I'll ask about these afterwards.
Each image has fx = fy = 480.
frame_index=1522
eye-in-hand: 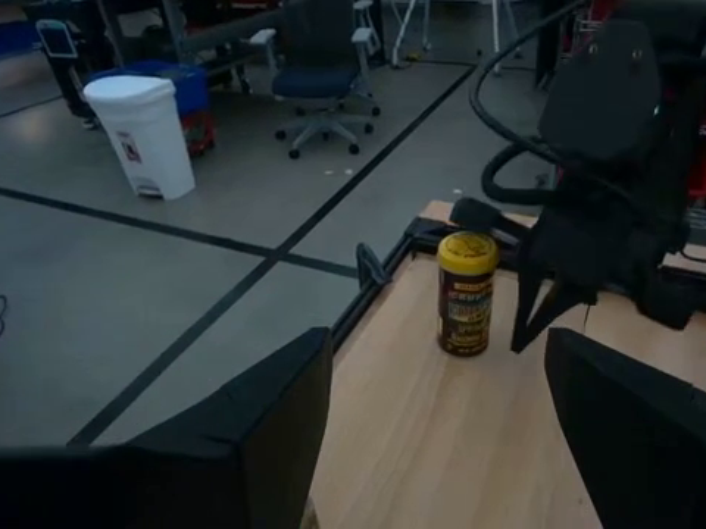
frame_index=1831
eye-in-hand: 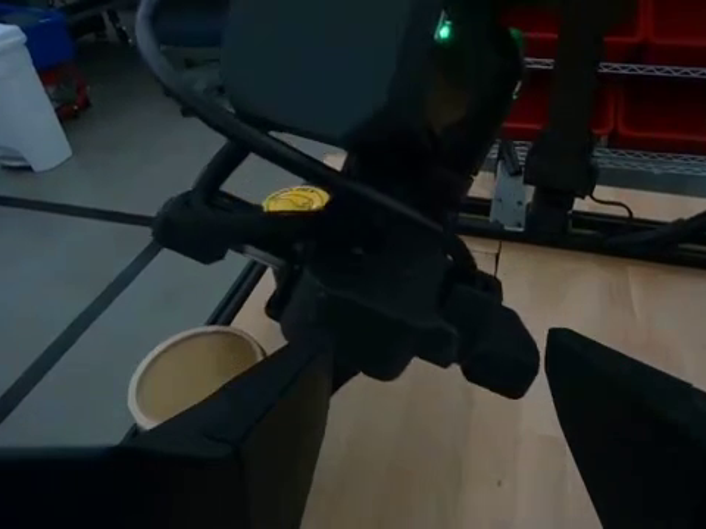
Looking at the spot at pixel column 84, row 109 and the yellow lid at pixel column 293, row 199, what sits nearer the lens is the yellow lid at pixel column 293, row 199.
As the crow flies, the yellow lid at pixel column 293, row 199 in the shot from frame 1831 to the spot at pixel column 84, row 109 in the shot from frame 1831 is three hundred twenty-eight centimetres.
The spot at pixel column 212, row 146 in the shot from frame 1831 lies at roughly two hundred sixty-three centimetres from the camera.
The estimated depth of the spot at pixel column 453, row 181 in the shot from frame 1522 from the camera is two hundred seventy-four centimetres.
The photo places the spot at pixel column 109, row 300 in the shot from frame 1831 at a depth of one hundred seventy-eight centimetres.
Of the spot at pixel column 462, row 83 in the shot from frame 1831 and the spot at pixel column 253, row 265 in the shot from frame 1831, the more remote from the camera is the spot at pixel column 253, row 265 in the shot from frame 1831.
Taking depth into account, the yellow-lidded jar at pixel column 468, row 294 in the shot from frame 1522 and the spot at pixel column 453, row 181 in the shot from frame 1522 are two hundred forty-five centimetres apart.
